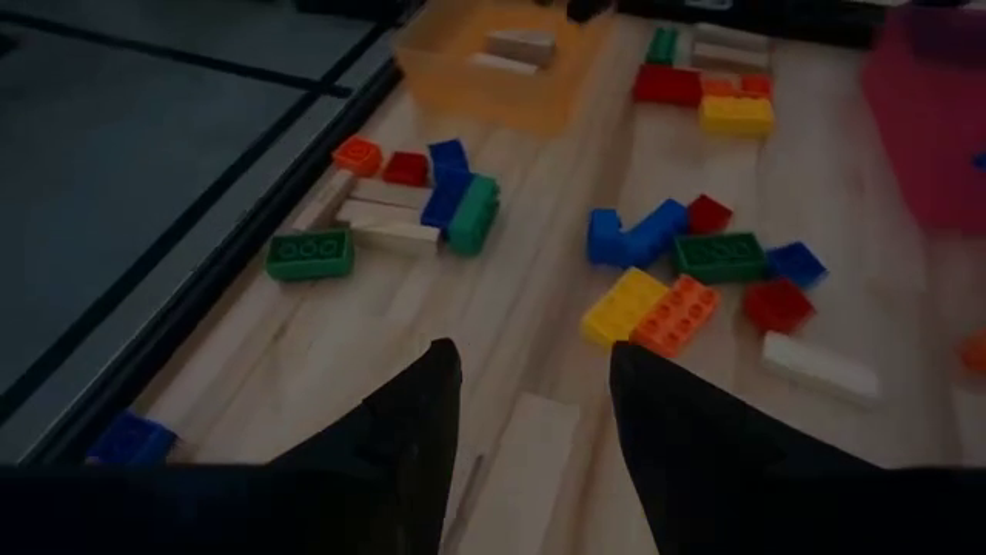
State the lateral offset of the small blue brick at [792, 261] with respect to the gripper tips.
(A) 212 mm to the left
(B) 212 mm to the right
B
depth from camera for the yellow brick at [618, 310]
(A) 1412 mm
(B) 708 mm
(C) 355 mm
C
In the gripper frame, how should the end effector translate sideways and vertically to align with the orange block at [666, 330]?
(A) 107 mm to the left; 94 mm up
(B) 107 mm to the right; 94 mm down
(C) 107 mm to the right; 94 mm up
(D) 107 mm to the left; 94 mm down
B
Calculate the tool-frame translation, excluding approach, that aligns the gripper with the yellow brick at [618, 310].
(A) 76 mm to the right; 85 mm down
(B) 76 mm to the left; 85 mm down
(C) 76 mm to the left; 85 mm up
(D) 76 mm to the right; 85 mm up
A
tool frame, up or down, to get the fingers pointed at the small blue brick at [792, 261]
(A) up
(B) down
B
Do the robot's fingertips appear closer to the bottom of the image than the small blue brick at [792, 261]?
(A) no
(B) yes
B
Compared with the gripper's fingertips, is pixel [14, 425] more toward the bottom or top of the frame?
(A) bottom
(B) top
A
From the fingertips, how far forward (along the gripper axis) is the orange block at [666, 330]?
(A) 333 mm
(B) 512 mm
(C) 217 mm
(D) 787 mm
C
